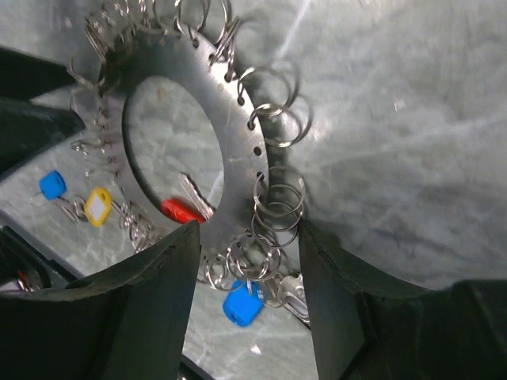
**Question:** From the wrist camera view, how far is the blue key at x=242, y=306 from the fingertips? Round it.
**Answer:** approx 0.07 meters

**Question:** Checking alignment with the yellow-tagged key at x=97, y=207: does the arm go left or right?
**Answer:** Left, that's it.

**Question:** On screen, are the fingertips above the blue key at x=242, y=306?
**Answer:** Yes.

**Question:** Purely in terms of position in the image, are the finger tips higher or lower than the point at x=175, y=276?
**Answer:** In the image, the finger tips appear higher than the point at x=175, y=276.

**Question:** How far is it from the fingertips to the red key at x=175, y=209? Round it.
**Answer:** I estimate 0.07 meters.

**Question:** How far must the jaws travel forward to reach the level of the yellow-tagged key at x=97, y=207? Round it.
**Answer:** Around 0.07 meters forward.

